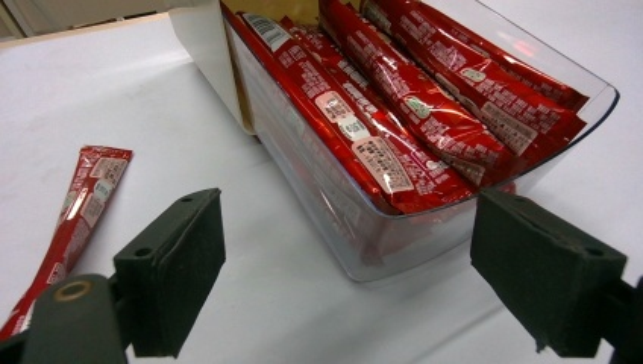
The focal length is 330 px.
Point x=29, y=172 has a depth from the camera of 0.20 meters.
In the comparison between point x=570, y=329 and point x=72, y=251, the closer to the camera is point x=570, y=329.
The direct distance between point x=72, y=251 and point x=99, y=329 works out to 0.12 meters.
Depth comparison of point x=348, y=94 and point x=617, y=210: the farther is point x=617, y=210.
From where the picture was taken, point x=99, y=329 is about 0.05 meters away.
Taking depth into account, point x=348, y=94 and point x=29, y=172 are 0.20 meters apart.
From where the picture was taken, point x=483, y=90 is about 0.15 meters away.
